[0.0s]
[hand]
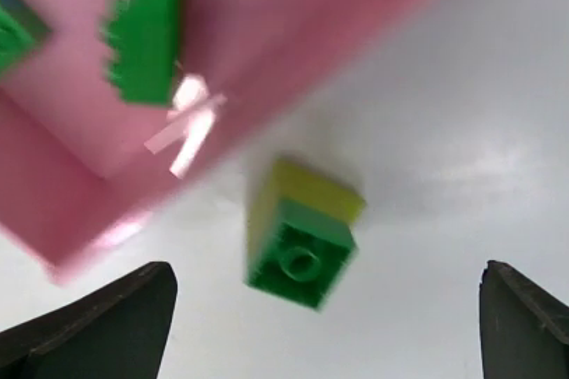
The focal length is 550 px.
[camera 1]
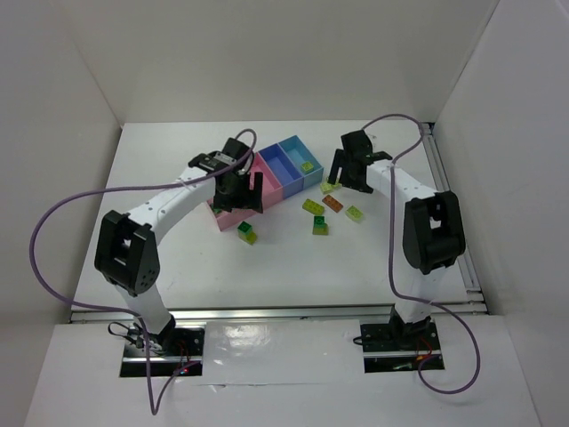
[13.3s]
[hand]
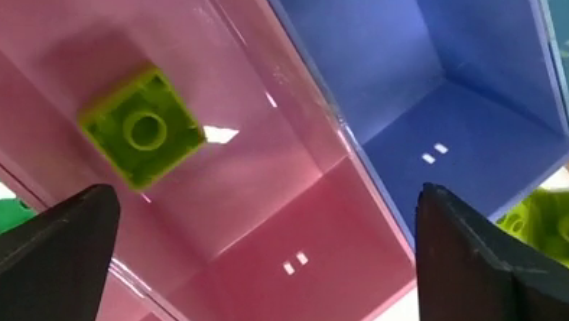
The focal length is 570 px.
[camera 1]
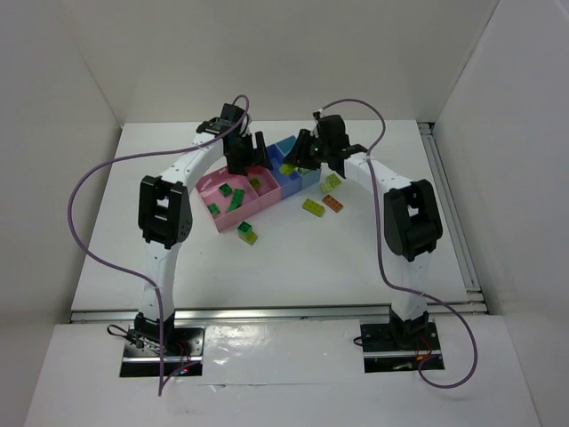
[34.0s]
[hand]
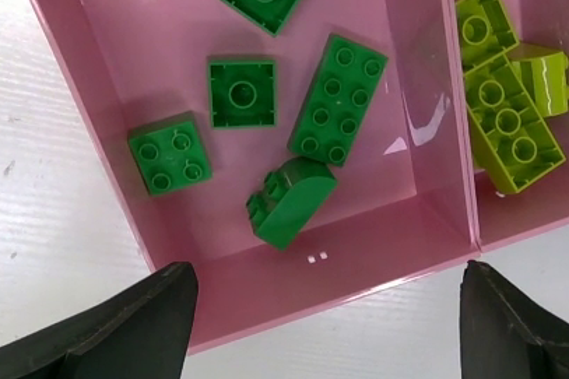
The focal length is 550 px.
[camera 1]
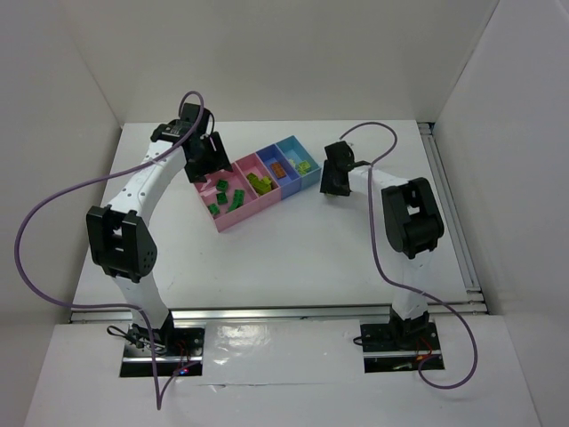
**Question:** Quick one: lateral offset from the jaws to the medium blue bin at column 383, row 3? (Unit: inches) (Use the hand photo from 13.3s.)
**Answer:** 2 inches to the right

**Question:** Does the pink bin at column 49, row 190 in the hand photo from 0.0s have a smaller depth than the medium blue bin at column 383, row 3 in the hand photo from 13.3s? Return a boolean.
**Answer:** true

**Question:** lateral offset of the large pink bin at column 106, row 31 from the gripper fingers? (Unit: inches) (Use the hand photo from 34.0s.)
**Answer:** 4 inches to the left

